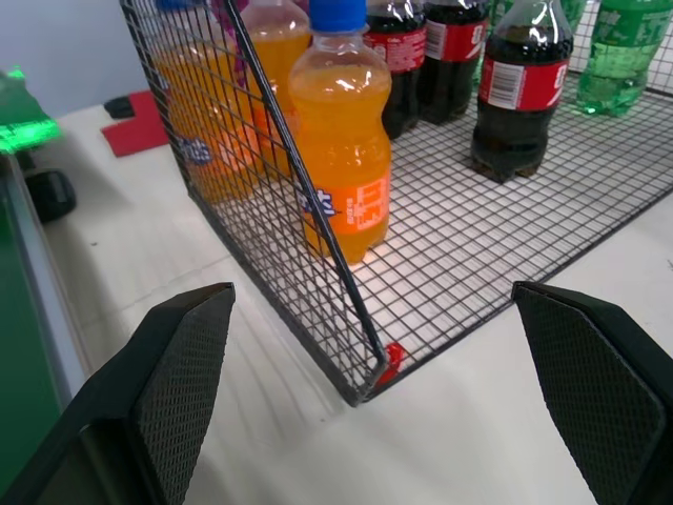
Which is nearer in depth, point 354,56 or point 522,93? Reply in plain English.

Point 354,56, by the look of it.

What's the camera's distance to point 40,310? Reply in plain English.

It's about 17.7 cm away.

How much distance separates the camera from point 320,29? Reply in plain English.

Estimated at 19.8 cm.

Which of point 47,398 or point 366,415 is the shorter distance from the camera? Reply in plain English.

The nearer one is point 47,398.

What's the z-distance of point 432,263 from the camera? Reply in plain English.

Looks like 28.0 cm.

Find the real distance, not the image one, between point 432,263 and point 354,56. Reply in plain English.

About 14.0 cm.

